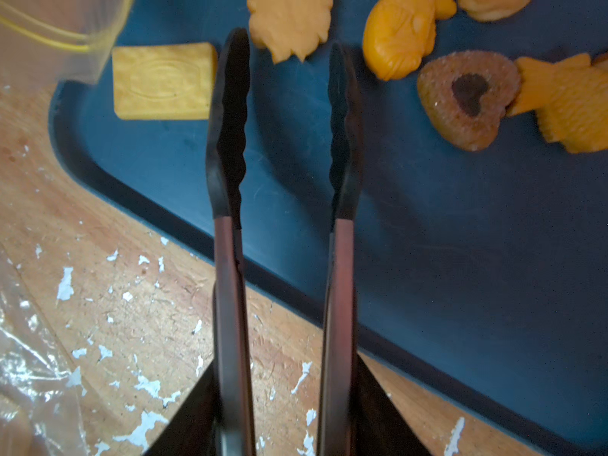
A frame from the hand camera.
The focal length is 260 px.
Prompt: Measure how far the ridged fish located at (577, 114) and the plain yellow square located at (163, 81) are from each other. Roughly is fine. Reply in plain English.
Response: Straight-line distance, the ridged fish located at (577, 114) to the plain yellow square located at (163, 81): 22 cm.

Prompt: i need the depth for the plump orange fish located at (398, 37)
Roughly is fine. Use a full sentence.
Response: The plump orange fish located at (398, 37) is at a depth of 13 cm.

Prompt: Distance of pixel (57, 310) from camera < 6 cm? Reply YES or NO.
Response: NO

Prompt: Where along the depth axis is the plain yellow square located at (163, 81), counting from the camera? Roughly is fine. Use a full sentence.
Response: The plain yellow square located at (163, 81) appears at a camera distance of 13 cm.

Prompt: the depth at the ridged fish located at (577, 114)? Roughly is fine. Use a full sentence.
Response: From where the picture was taken, the ridged fish located at (577, 114) is about 14 cm away.

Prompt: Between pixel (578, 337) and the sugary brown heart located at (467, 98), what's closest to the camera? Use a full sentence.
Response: In the comparison between pixel (578, 337) and the sugary brown heart located at (467, 98), the closer to the camera is the sugary brown heart located at (467, 98).

